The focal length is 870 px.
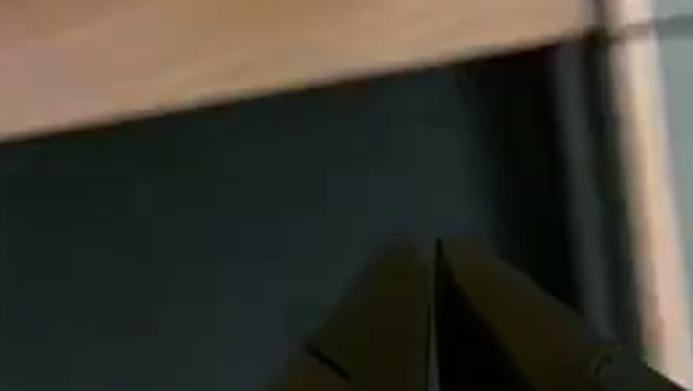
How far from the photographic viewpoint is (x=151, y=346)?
21.4 cm

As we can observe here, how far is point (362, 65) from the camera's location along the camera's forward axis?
0.729 feet

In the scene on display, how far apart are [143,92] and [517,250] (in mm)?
107

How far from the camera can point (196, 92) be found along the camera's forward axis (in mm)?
211

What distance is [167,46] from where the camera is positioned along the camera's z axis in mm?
209

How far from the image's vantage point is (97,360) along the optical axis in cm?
21.1

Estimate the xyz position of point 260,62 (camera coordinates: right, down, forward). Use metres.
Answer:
(-0.021, -0.033, 0.215)

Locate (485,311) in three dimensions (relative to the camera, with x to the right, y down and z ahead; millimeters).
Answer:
(13, 11, 82)

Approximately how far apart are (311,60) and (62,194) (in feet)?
0.224

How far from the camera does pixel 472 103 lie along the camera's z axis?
0.231m

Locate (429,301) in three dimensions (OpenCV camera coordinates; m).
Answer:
(0.008, 0.010, 0.086)

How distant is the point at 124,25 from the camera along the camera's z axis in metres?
0.206

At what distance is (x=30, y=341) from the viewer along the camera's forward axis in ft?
0.679

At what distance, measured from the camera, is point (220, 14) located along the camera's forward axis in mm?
212
